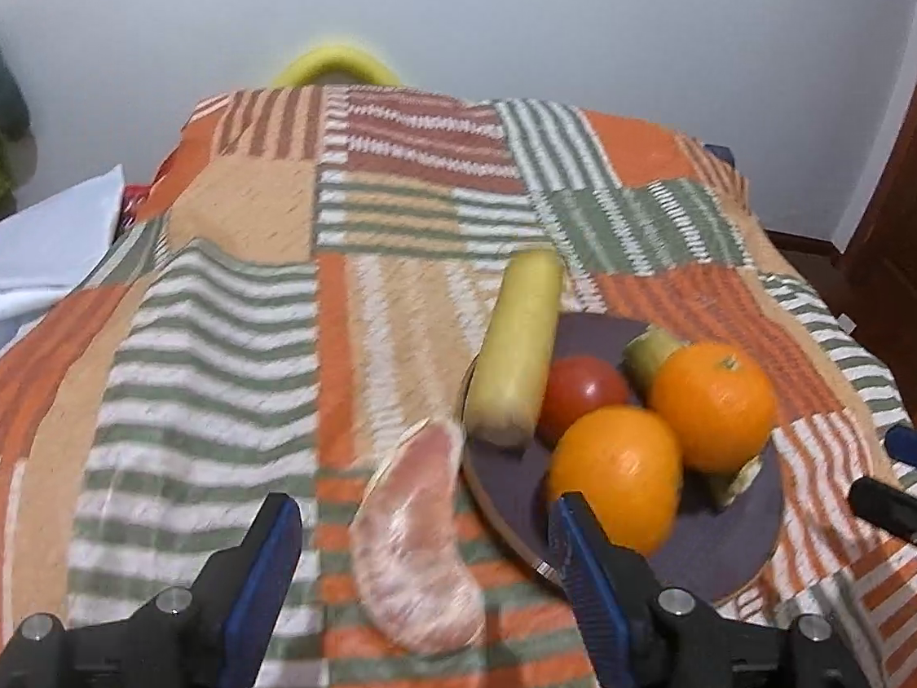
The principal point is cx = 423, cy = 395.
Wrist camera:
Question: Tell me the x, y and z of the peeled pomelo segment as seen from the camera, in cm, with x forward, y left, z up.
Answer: [17.4, 0.3, -8.2]

